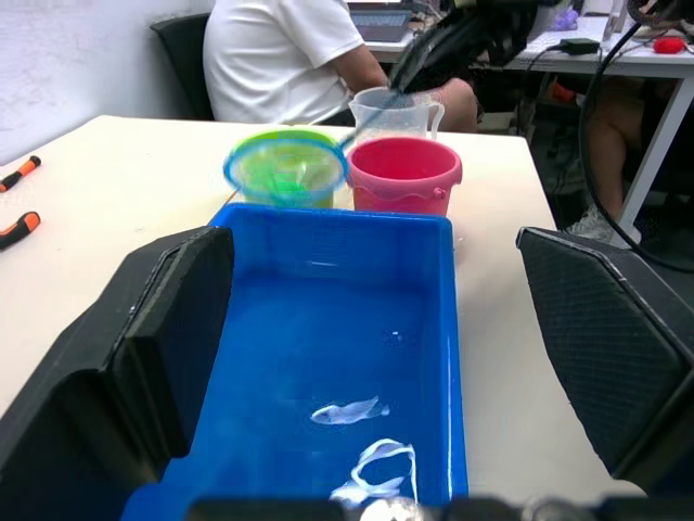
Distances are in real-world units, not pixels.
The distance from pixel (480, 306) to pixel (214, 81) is 86.2 centimeters.
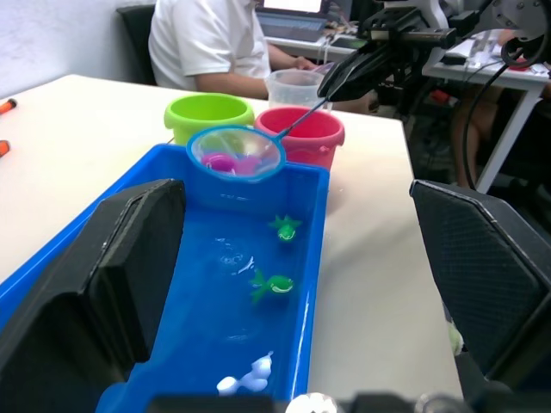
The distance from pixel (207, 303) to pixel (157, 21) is 87.9 centimeters.
